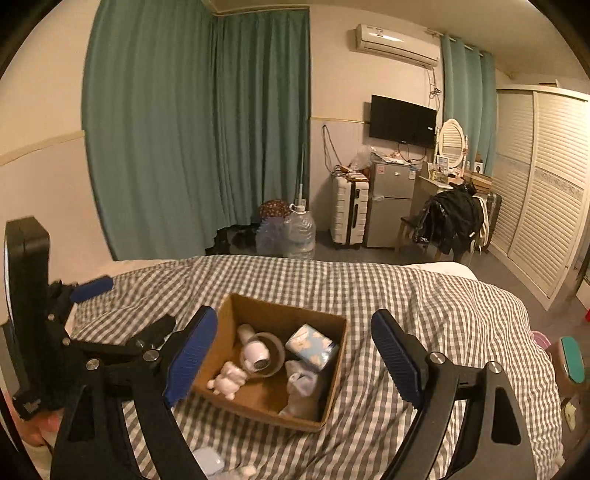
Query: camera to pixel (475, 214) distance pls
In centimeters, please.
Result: ~103.7 centimeters.
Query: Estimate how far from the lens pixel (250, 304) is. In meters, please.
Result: ~0.401 meters.
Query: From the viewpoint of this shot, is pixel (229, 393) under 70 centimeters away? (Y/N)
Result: Y.
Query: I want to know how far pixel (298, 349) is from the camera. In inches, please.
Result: ~13.1 inches.
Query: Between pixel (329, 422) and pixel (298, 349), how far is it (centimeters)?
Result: ~13.8 centimeters.
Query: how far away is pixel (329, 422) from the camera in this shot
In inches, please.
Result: ~11.2 inches.
